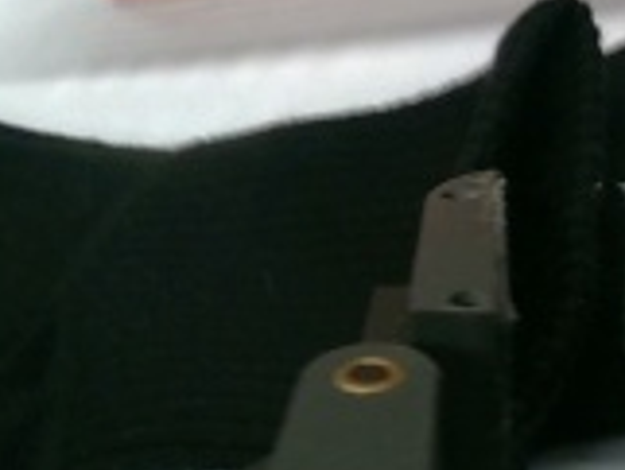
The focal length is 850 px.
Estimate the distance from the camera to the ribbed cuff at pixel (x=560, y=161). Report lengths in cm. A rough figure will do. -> 12
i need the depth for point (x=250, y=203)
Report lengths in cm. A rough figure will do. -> 16
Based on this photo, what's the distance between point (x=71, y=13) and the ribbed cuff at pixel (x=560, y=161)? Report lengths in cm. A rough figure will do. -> 19
